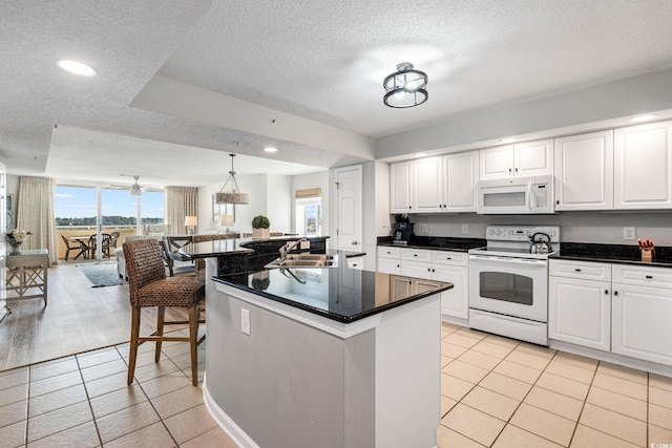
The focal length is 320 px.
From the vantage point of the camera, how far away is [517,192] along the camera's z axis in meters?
3.38

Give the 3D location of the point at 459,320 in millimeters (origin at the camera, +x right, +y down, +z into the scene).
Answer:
(1454, 1138, 3713)

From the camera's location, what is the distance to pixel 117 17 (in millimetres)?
1382

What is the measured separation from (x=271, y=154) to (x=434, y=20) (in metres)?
2.68

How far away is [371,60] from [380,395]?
213 centimetres

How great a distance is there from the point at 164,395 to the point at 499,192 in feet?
12.0

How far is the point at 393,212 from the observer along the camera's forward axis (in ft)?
15.1

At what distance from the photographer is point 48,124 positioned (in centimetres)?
285

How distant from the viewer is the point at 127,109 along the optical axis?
8.04 feet

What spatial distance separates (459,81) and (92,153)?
18.9 feet

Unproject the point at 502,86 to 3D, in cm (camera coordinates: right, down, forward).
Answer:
(146, -120, 276)

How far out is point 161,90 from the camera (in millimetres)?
2518

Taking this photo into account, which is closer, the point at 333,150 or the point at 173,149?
the point at 333,150

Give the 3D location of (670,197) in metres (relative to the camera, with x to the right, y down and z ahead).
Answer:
(2.79, -0.22, 2.63)

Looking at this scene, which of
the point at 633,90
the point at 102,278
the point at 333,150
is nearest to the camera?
the point at 633,90

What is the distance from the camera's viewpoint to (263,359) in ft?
5.10

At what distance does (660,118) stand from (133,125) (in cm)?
451

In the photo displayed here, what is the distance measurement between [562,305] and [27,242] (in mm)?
10994

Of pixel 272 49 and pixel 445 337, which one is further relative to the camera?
pixel 445 337

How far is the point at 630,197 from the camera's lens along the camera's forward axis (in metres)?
2.80

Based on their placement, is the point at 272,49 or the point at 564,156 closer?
the point at 272,49

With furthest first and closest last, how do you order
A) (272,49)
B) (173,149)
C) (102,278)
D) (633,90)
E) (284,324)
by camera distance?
1. (102,278)
2. (173,149)
3. (633,90)
4. (272,49)
5. (284,324)

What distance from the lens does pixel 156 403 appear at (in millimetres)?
2145
